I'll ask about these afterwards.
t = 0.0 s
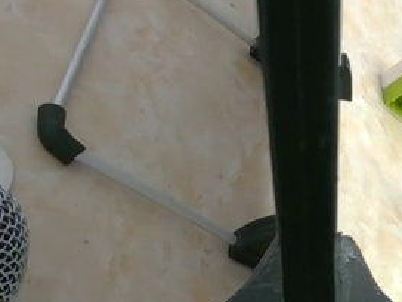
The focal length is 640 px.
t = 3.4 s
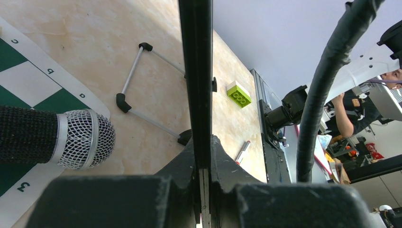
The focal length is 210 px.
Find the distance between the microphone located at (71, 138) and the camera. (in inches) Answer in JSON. {"result_in": 5.9}
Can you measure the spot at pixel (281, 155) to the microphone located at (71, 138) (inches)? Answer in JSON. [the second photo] {"result_in": 22.2}
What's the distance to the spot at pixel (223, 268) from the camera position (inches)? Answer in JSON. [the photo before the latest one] {"result_in": 11.5}
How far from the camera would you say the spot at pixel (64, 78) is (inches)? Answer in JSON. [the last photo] {"result_in": 8.5}
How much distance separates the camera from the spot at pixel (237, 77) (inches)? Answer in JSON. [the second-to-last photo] {"result_in": 15.1}
